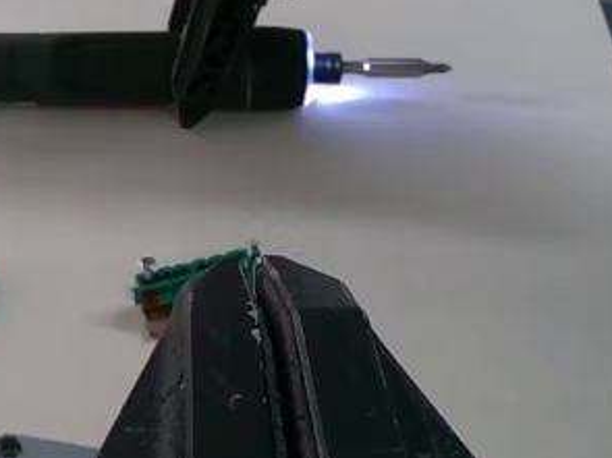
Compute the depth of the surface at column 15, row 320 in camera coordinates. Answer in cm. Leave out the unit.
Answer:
29.9
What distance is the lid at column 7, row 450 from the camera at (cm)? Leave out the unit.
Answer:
20.4
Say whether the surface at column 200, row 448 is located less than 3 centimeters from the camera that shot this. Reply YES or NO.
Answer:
NO
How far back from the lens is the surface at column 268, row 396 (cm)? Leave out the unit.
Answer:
7.0
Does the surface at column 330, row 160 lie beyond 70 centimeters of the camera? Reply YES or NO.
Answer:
NO
